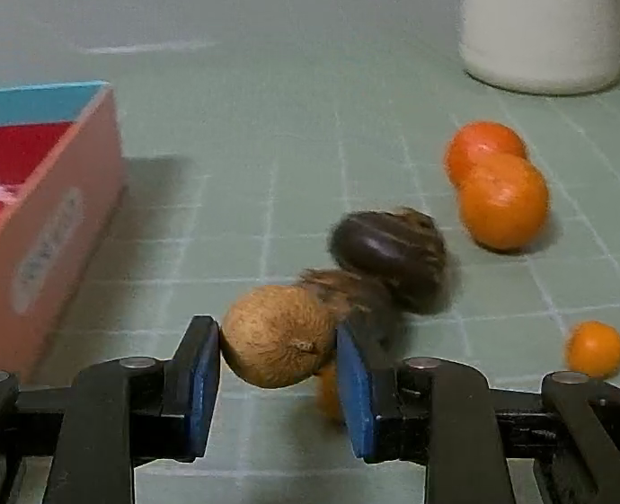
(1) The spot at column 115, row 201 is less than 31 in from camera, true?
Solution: yes
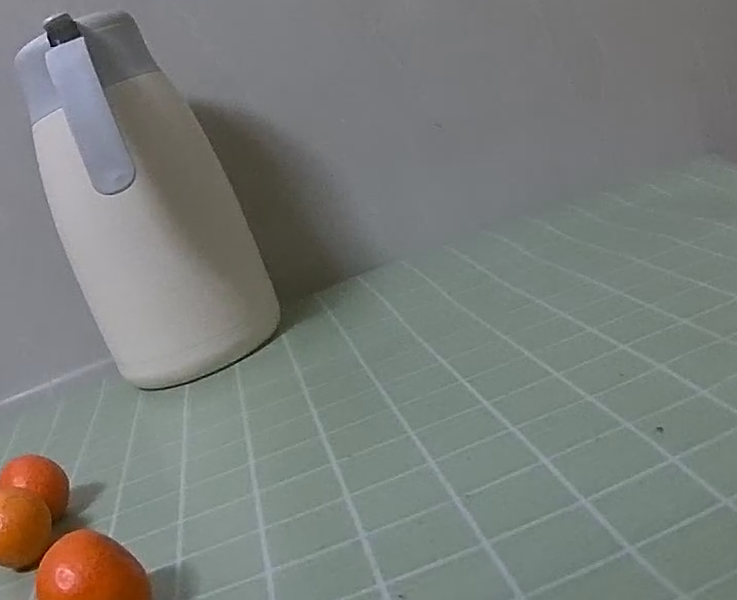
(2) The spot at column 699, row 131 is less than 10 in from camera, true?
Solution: no
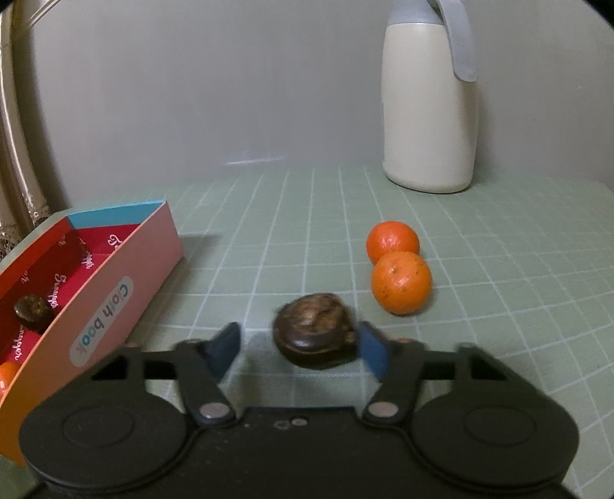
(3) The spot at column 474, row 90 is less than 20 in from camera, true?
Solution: yes
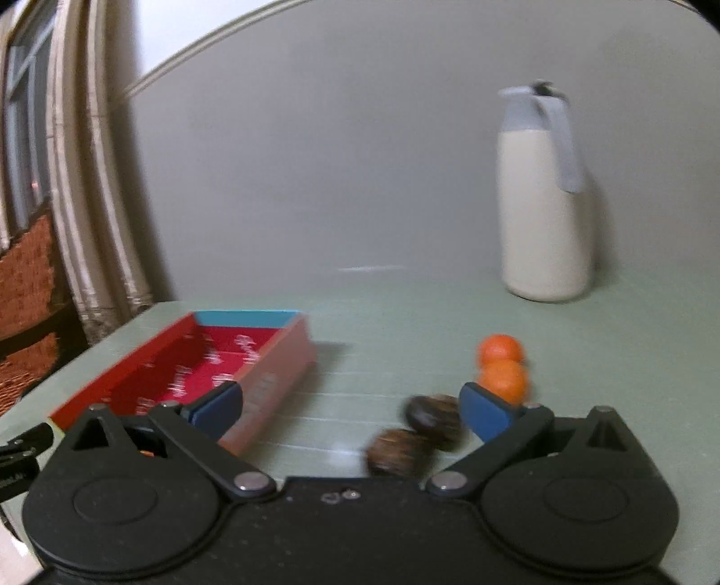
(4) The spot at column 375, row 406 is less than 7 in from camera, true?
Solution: no
